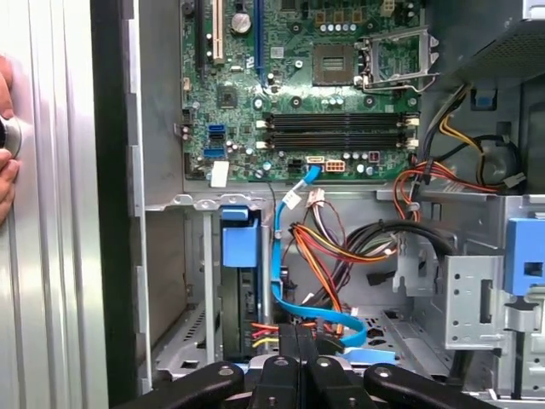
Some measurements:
### Estimate how far from the lens the disk at [242, 294] is.
approx. 22.7 cm

### Is it the case that pixel [445, 223] lies farther from the camera than the motherboard at [306, 95]?
no

### Is it pixel [382, 308] or pixel [117, 176] that's farther from the camera?
pixel [382, 308]

### Am I right that pixel [204, 352] is closer to the camera than pixel [290, 216], or not?
yes

